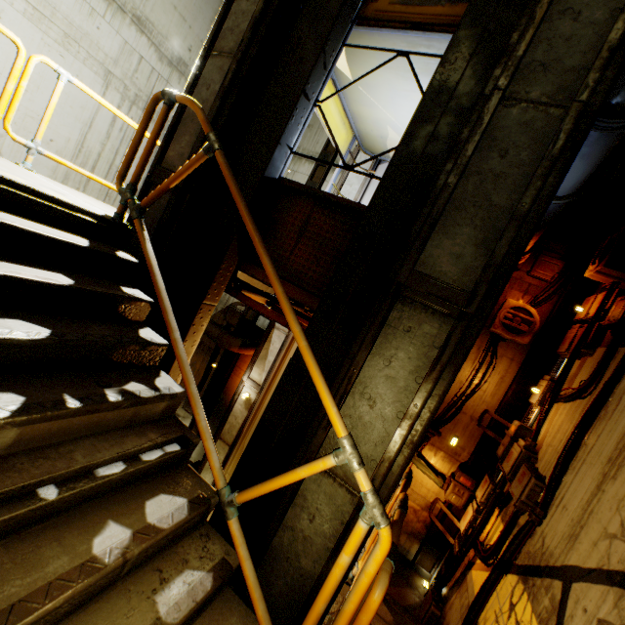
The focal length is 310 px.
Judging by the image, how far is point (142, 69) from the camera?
8055 mm

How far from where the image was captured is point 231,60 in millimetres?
3291

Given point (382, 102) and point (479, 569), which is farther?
point (479, 569)

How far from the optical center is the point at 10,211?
93.8 inches

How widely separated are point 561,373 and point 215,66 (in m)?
7.11

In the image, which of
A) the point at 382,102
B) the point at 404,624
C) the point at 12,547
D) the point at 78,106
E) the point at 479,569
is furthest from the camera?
the point at 78,106

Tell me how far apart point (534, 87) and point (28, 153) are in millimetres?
5548

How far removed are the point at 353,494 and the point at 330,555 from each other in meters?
0.44

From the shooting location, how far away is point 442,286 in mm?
2188

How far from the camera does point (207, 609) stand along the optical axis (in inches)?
81.1

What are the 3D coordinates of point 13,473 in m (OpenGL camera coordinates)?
(-1.48, -0.80, -1.55)

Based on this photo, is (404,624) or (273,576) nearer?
(273,576)

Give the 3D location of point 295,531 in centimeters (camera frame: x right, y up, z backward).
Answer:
(-13, -170, -243)

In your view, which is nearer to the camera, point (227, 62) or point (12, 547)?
point (12, 547)

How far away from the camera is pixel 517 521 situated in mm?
5051

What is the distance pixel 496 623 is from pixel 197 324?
219 inches

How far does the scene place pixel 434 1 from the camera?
10.8ft

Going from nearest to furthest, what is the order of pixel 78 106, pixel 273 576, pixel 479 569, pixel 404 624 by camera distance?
pixel 273 576, pixel 404 624, pixel 479 569, pixel 78 106

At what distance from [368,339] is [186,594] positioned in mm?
1942

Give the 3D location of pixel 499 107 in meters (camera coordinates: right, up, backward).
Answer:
(1.33, 1.46, -2.23)

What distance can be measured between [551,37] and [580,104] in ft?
1.97

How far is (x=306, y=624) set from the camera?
6.16 ft

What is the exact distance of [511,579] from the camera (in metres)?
4.39
